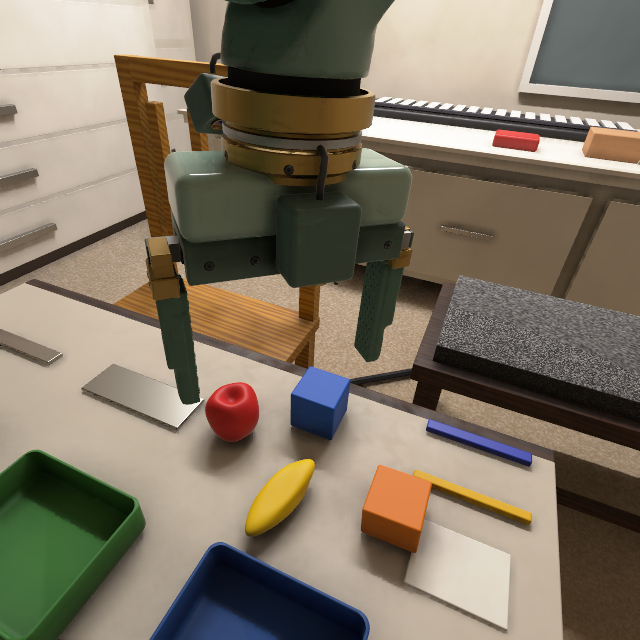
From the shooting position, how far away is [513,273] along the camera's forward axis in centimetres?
180.7

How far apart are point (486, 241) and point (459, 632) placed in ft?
5.57

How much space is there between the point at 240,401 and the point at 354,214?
0.29 metres

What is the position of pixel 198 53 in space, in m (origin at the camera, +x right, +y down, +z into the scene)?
(-0.991, -2.175, 3.356)

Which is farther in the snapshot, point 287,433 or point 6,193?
point 6,193

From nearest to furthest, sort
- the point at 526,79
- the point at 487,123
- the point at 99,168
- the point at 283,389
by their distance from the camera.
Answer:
the point at 283,389, the point at 487,123, the point at 99,168, the point at 526,79

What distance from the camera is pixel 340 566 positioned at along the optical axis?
34.1 cm

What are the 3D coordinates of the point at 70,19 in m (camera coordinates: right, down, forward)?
(-1.219, -1.469, 2.010)

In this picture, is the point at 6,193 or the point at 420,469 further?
the point at 6,193

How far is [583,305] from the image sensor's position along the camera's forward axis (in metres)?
1.14

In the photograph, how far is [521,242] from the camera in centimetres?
172.7

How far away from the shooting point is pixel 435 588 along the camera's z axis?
328 mm

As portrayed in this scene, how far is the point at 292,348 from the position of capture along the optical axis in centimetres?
102.3

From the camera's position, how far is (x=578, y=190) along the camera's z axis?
1.60 m

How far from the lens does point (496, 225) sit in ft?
5.68

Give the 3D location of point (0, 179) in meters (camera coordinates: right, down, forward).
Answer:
(-1.465, -0.644, 1.886)

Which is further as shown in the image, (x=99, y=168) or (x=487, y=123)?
(x=99, y=168)

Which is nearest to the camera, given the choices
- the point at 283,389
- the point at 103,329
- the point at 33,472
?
the point at 33,472

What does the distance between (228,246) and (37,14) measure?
250.3 cm

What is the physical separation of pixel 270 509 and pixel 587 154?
182.8cm

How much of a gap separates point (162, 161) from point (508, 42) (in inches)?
99.87

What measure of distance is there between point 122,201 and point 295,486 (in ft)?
8.80

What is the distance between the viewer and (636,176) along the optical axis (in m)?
1.43
